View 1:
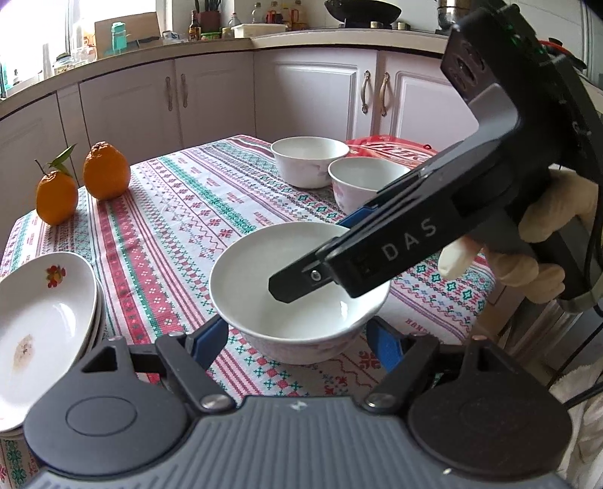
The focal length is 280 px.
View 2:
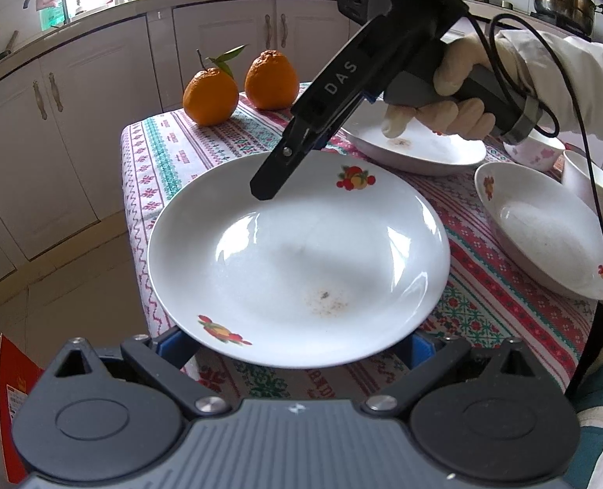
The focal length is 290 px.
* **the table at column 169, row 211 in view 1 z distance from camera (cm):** 34.2
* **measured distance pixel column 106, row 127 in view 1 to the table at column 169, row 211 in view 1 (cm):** 79.5
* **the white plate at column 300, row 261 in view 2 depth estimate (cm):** 18.3
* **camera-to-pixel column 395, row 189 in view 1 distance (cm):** 18.6
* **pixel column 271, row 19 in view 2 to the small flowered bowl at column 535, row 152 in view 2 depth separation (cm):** 56.5
